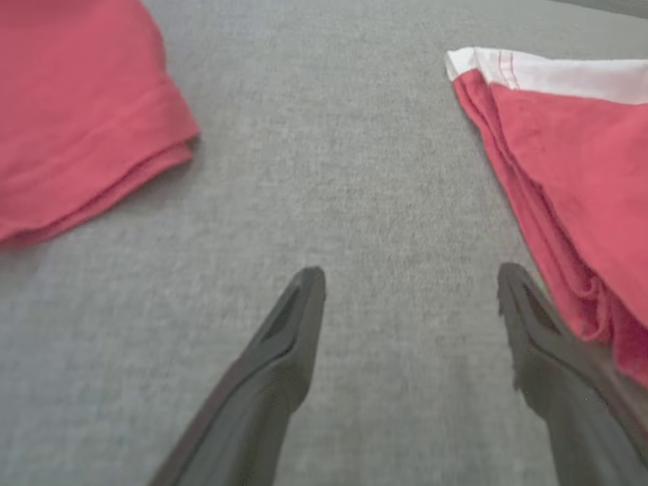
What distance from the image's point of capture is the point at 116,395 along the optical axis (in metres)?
0.115

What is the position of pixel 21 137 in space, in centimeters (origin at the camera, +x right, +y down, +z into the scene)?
(-8.6, -3.0, 14.2)

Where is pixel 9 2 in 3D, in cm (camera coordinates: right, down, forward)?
(-9.9, -7.6, 15.3)

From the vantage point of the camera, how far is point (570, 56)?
0.748ft

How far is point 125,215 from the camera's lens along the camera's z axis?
0.144 meters

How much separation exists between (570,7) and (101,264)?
33.9 centimetres

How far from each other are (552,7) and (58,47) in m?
0.298

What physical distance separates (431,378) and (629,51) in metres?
0.262

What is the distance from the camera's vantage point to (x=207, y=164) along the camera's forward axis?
158 millimetres

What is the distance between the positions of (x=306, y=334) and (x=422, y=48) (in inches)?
7.14

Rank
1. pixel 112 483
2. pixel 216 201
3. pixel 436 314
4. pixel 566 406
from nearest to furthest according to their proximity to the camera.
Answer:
pixel 566 406
pixel 112 483
pixel 436 314
pixel 216 201

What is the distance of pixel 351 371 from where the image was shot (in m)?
0.118

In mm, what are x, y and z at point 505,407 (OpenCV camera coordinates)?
(49, 45, 113)

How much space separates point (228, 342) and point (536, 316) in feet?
0.260

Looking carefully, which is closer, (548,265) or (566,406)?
(566,406)

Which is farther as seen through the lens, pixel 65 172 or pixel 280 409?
pixel 65 172

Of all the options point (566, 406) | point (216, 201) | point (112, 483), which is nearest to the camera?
point (566, 406)

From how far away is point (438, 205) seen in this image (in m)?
0.152

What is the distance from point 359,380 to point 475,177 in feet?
0.296

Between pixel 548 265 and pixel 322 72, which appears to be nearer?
pixel 548 265

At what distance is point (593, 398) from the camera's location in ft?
0.207

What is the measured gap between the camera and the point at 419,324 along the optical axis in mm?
126

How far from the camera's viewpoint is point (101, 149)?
0.142 m
